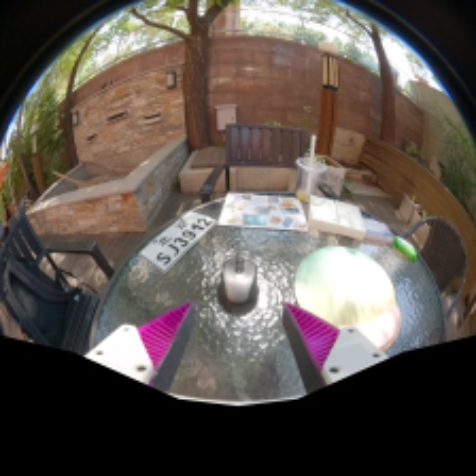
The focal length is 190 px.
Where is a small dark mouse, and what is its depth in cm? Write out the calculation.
Pixel: (239, 285)
Edge pixels: (222, 283), (256, 283)
Size in the image = 256 − 222 = 34 px
True size ≈ 5.0 cm
Distance = focal length × true size / size in the image = 190 × 5.0 / 34 = 27.9 cm
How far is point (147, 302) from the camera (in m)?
0.27
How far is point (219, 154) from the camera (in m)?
2.40
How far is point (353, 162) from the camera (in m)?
2.88
